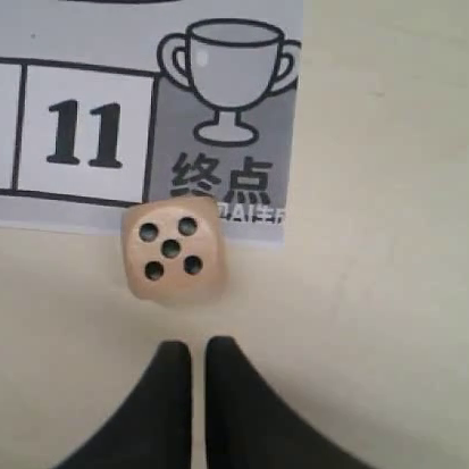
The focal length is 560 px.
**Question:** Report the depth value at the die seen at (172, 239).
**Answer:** Approx. 6.4 in.

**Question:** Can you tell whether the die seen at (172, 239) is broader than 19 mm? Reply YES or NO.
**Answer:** YES.

